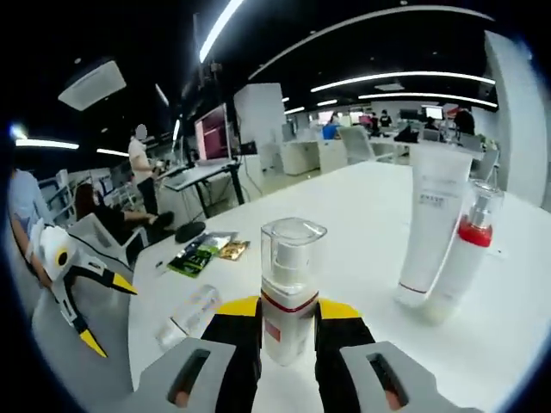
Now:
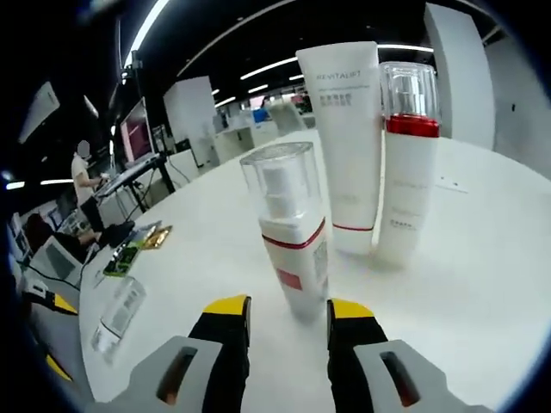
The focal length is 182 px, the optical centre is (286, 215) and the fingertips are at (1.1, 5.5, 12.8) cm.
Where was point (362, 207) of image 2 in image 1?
[423, 277]
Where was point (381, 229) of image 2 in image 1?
[432, 294]
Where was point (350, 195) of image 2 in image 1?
[418, 268]
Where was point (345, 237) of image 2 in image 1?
[405, 294]
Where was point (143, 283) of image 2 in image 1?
[220, 293]
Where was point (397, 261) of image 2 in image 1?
[437, 318]
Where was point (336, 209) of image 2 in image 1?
[406, 274]
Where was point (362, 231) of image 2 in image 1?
[418, 293]
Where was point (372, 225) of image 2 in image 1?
[426, 290]
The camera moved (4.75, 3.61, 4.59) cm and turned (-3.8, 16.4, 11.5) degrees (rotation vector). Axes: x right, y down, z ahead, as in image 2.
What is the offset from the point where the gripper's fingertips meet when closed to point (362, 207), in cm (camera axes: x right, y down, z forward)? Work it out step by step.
In image 1: (423, 277)
Lens distortion: too large to triangulate
Depth ~ 13.9 cm
Right of the camera ~ 6.1 cm
Down from the camera ~ -0.7 cm
Offset = (right, down, depth) - fingertips = (6.1, -0.7, 13.9) - (1.1, 5.5, 12.8) = (5.0, -6.2, 1.1) cm
If I closed now, would that point be between the fingertips? no
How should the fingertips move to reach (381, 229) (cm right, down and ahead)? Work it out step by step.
In image 1: (432, 294)
Lens distortion: too large to triangulate
Depth ~ 13.8 cm
Right of the camera ~ 8.0 cm
Down from the camera ~ 1.1 cm
Offset = (right, down, depth) - fingertips = (8.0, 1.1, 13.8) - (1.1, 5.5, 12.8) = (6.9, -4.4, 1.0) cm
If I closed now, would that point be between the fingertips? no
